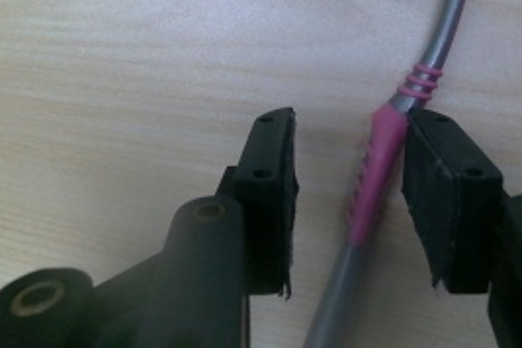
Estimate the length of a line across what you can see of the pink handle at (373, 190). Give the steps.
Actual span ~ 3.7 cm
Edges: (362, 243), (392, 107)
Apparent span = sqrt((392 - 362)**2 + (243 - 107)**2) = 139 px
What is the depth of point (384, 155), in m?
0.102
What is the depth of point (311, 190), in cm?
12.6
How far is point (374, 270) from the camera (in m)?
0.124
